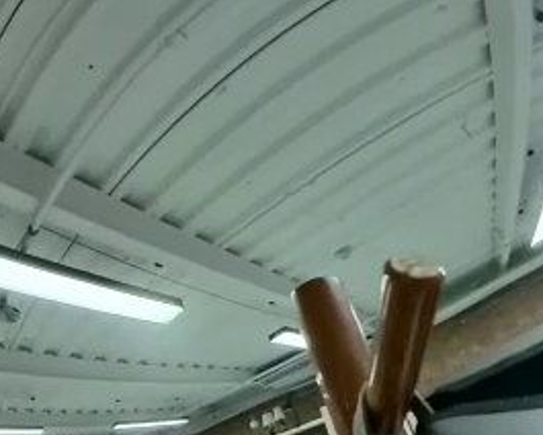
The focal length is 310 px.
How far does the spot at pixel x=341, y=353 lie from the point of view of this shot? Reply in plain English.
Relative to the camera, the spot at pixel x=341, y=353 sits at a depth of 12.2 centimetres.
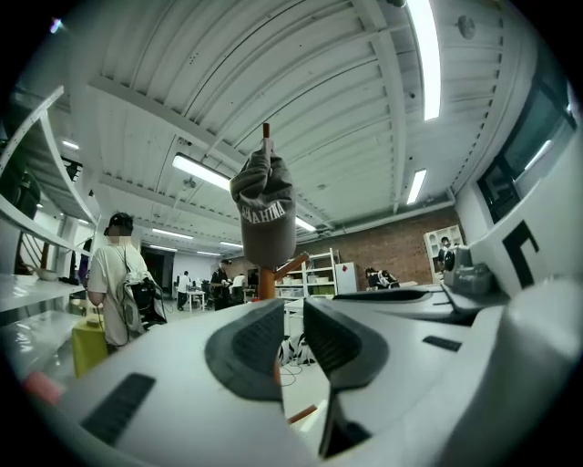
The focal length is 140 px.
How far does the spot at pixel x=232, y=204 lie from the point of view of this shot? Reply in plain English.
Relative to the camera, the spot at pixel x=232, y=204 sits at a depth of 272.4 centimetres.
